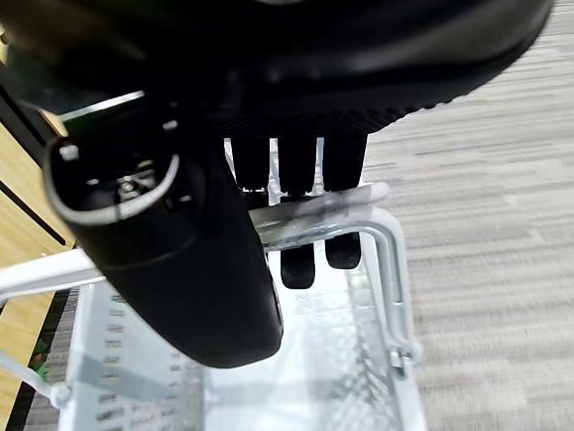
From this vantage point, how far off is the spot at pixel column 217, row 273 in millimeters? No need to be exact.
Answer:
Roughly 67 mm from the viewpoint.
Range to the spot at pixel column 331, row 359 in millimeters? No need to be exact.
Answer:
Depth: 361 mm.
distance from camera to the spot at pixel column 280, row 328 in millimeters? No need to be exact.
Answer:
Approximately 98 mm.
Quick one: depth of the spot at pixel column 513, row 363 in millimeters? No need to be exact.
Answer:
Approximately 548 mm.
Which is farther away in this picture, the spot at pixel column 513, row 430 or the spot at pixel column 335, row 123?
Answer:
The spot at pixel column 513, row 430 is further away.
What depth would a depth sensor at the camera report for the spot at pixel column 150, row 271 in millimeters? No need to be exact.
Answer:
Maybe 60 mm.
How long would a straight line from the spot at pixel column 335, row 123 to the spot at pixel column 217, row 273 be in millimeters? No need to be exact.
Answer:
About 44 mm, straight-line.
